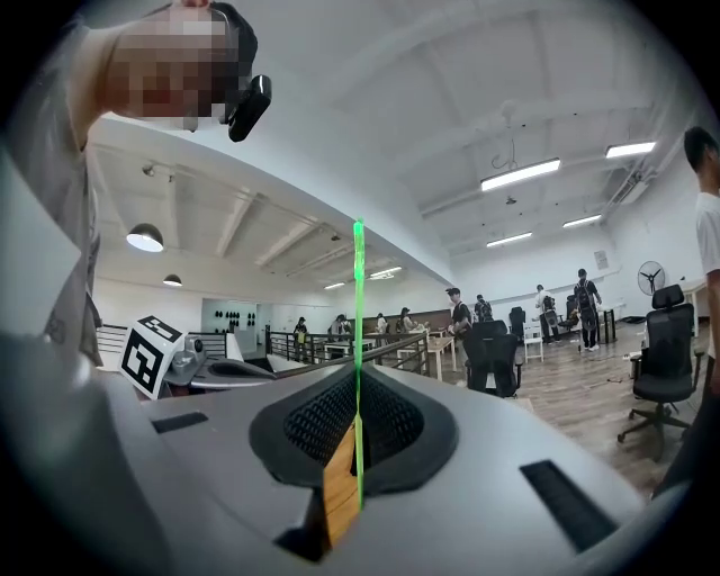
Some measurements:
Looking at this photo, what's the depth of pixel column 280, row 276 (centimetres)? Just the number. 663.6
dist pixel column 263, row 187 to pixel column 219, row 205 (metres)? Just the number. 3.182
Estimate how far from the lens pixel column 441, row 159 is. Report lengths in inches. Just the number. 84.2
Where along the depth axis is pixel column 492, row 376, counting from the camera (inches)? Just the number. 48.8
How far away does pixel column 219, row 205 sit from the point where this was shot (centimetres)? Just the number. 285.3
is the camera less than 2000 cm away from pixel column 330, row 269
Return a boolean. True
